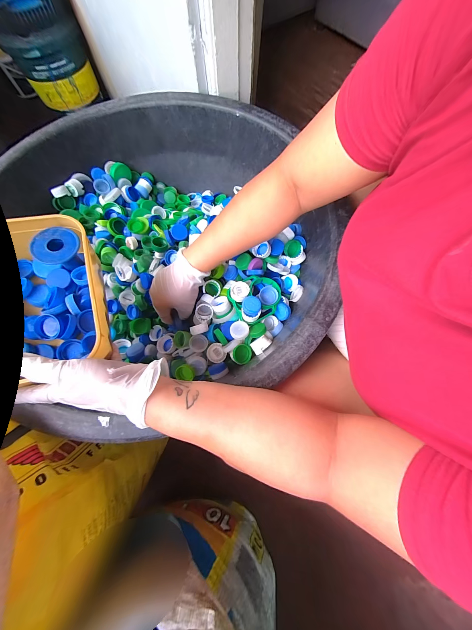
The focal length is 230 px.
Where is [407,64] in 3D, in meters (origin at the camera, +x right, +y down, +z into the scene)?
(0.116, -0.169, 0.154)

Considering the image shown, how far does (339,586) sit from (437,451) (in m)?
0.82

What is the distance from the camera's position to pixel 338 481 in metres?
0.19

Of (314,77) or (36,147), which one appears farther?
(314,77)

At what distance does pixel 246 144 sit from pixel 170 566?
73.5cm

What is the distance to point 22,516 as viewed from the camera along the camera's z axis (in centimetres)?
22.9

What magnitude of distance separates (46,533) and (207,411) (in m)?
0.21

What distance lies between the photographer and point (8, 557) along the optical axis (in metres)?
0.19

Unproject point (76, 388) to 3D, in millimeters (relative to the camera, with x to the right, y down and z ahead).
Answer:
(-143, 66, 205)

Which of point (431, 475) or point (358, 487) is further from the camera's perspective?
point (358, 487)

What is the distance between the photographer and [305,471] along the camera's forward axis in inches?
7.88

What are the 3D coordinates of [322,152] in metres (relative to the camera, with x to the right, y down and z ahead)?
(0.090, -0.169, 0.238)

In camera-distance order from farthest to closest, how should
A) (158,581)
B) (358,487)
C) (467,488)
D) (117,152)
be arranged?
1. (117,152)
2. (158,581)
3. (358,487)
4. (467,488)

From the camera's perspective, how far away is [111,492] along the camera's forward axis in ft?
1.11

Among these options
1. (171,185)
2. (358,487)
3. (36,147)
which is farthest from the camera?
(171,185)

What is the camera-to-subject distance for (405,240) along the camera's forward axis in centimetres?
18.1

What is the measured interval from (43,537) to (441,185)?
459 millimetres

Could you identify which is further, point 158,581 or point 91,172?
point 91,172

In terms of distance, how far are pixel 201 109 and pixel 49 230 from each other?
41.3 centimetres

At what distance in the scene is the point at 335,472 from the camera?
196 mm

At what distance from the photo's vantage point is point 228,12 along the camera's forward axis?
40.8 cm

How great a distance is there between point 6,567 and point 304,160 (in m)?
0.47

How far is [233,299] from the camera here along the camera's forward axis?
1.268 ft
